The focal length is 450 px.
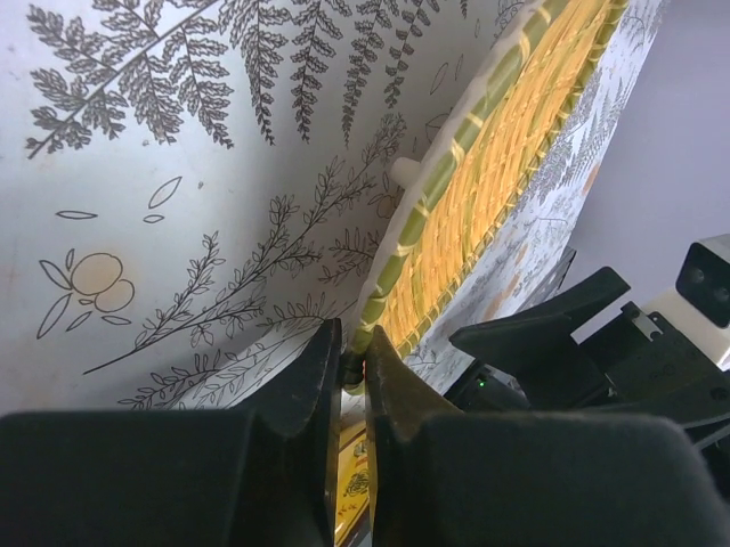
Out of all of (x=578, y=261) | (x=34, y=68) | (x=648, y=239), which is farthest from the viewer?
(x=578, y=261)

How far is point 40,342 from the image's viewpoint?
0.089 metres

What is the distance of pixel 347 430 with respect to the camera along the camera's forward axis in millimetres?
239

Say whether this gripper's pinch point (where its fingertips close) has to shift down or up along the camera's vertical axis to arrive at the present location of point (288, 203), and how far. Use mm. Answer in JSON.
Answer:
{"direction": "up", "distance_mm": 39}

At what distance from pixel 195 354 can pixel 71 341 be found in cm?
3.6

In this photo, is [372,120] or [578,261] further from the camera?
[578,261]

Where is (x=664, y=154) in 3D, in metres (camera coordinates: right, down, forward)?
(0.341, -0.136, 0.489)

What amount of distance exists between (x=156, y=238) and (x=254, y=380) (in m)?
0.072

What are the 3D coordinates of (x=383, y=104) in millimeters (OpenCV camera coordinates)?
(9, -55, 142)

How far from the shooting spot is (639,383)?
0.866ft

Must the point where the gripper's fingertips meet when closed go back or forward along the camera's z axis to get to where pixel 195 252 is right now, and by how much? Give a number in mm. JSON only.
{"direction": "back", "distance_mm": 39}

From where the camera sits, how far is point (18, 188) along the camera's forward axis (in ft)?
0.244

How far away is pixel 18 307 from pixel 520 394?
43.7 cm

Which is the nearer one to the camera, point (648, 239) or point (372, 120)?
point (372, 120)

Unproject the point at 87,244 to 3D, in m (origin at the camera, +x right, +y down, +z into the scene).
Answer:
(-0.053, -0.007, 0.088)

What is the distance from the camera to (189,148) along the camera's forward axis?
0.315 feet

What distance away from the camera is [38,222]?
7.9 centimetres

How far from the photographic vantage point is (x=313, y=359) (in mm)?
105

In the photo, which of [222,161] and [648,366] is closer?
[222,161]

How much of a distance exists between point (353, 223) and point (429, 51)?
6.2 centimetres

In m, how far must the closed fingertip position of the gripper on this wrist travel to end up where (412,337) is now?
0.062

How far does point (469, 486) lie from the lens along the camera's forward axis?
1.24 inches

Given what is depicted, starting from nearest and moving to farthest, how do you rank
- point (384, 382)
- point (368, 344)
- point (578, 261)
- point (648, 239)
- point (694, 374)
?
point (384, 382)
point (368, 344)
point (694, 374)
point (648, 239)
point (578, 261)

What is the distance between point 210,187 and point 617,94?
42.9cm

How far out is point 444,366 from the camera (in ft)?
1.175

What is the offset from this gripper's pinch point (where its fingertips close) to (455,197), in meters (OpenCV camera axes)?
(0.043, -0.051, 0.035)

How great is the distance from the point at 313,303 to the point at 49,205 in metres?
0.095
